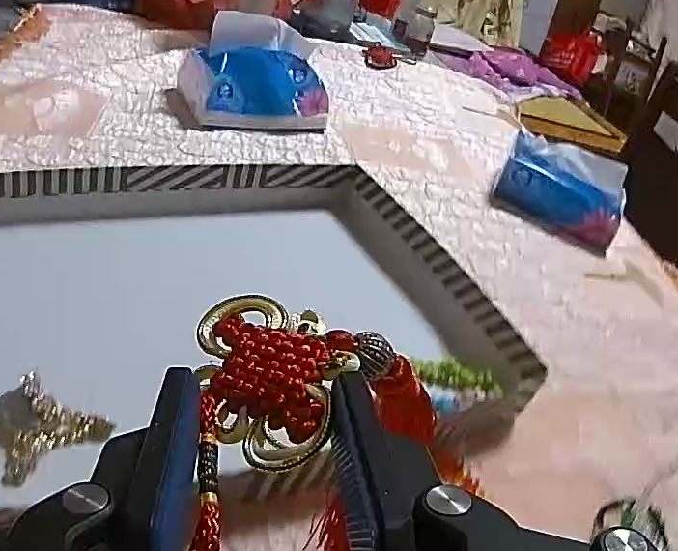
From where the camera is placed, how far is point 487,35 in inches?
117.25

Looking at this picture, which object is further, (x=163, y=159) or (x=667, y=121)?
(x=667, y=121)

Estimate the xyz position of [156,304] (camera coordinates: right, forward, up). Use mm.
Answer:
(-102, 324, -16)

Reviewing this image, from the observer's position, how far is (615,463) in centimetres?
32.9

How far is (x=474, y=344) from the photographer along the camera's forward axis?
1.186 feet

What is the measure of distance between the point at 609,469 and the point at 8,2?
3.044ft

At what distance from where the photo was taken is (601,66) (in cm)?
314.8

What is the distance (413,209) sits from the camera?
510mm

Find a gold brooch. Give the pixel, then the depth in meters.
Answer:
[39, 423], 0.231 meters

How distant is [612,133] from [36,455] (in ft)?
8.84

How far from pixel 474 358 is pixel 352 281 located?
9.6 centimetres

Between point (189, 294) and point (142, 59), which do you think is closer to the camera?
point (189, 294)

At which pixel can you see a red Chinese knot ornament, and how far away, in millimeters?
(274, 379), 126 millimeters

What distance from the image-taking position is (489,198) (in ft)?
1.90

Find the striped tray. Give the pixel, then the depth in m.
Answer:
[126,183], 0.365 m

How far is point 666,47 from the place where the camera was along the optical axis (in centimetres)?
309.7

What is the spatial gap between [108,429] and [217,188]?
20.4 cm

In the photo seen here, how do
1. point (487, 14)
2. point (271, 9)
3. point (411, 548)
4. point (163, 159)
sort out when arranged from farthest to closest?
point (487, 14)
point (271, 9)
point (163, 159)
point (411, 548)

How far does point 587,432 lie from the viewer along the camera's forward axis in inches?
13.58

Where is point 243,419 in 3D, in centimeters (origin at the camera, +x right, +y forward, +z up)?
(-2.0, 12.5, -3.1)
